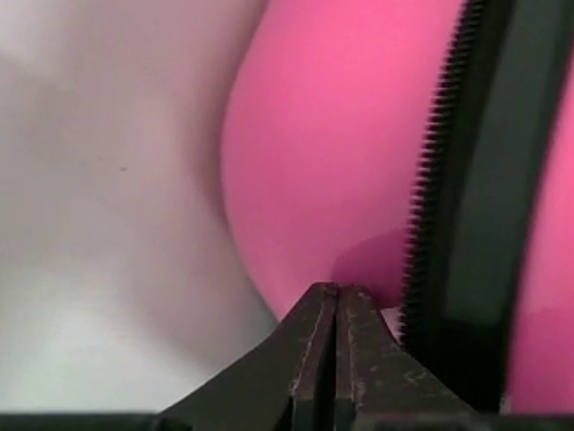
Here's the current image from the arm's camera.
Please tell me the depth of the spot at column 116, row 274 as seen from the camera.
Answer:
That's 159 mm.
For the log: distance between the spot at column 165, row 289 and the spot at column 205, row 363?
Answer:
I get 31 mm.
Distance from the spot at column 429, row 400 to the spot at column 216, row 412?
Answer:
It comes to 25 mm.
distance from the spot at column 298, row 254 to the spot at column 116, row 274?
Answer:
About 41 mm, straight-line.
What is the depth value of the spot at column 216, row 412?
Answer:
79 mm, roughly.
